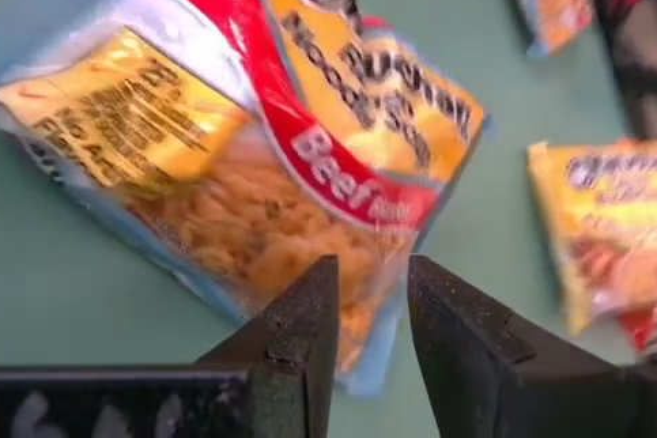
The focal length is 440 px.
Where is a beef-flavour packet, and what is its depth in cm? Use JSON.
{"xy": [231, 113], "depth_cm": 9.5}
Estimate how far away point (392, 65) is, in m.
0.123
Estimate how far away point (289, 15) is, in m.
0.104
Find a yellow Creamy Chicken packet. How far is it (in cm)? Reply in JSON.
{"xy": [637, 253], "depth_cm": 27.5}
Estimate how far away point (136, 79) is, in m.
0.089
